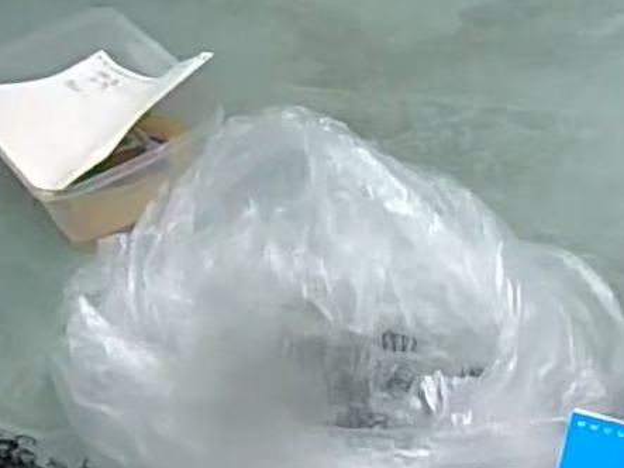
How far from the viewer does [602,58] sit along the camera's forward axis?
81.1cm

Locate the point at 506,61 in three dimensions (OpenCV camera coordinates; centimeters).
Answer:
(18.0, -15.8, 82.6)

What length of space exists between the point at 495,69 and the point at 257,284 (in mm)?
354

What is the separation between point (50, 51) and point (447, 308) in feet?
1.64

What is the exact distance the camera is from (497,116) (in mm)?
764

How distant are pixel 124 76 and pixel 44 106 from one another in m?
0.09

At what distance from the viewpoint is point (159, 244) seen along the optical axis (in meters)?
0.55

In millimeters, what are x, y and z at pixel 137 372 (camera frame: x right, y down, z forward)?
(-97, 78, 506)

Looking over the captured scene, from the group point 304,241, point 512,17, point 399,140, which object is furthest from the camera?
point 512,17

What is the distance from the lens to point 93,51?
2.796 feet

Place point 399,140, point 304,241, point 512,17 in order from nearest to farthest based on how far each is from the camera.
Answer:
1. point 304,241
2. point 399,140
3. point 512,17

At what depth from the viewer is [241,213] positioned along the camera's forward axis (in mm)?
593

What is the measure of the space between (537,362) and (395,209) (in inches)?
4.76

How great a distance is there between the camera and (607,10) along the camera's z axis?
873mm

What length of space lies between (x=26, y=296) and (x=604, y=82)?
514 millimetres

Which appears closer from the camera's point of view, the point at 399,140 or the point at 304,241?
the point at 304,241

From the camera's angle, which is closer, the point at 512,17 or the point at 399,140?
the point at 399,140

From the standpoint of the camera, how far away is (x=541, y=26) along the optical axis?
87.0 centimetres

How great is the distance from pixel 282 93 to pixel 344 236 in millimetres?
311

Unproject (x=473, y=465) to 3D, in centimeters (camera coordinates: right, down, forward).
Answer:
(8.2, 11.7, 44.5)

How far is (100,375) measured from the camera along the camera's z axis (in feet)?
1.65

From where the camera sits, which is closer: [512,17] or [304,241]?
[304,241]

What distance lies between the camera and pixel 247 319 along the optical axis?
23.26 inches
